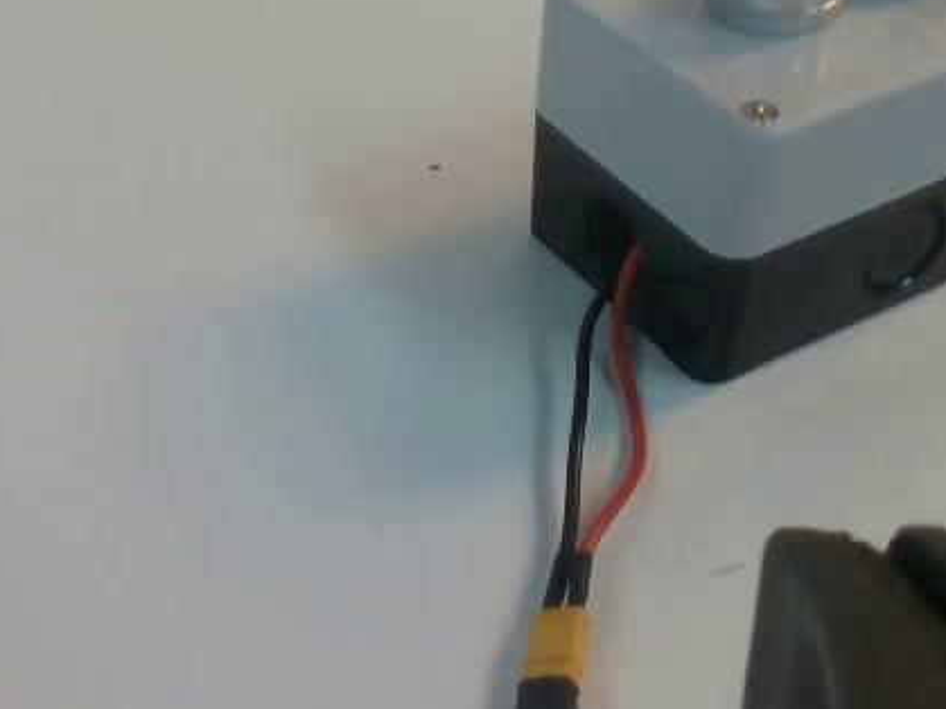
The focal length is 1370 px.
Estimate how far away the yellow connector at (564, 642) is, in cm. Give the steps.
True size: about 1.0 cm
Opposite edges: (532, 640), (588, 645)
Apparent size = sqrt((588 - 532)^2 + (645 - 640)^2) = 56 px
Depth = focal length * true size / apparent size = 1370 * 1.0 / 56 = 24.5 cm
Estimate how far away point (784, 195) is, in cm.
27.0
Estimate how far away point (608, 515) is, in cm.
27.4
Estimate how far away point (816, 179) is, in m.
0.272
